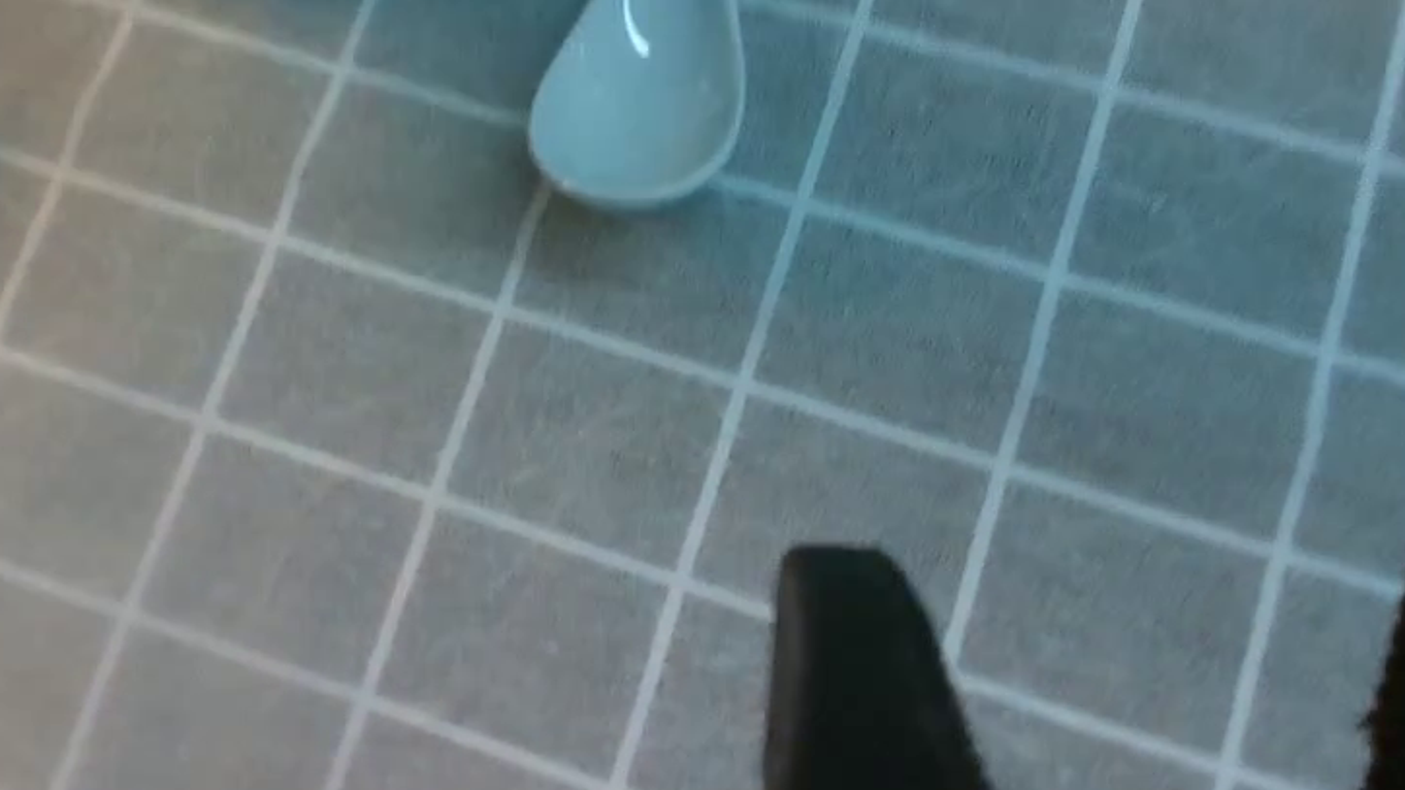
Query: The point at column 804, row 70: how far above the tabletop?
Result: Around 0.0 inches.
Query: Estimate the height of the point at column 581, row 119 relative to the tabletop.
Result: Around 0.7 inches.
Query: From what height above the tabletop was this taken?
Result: Around 13.0 inches.
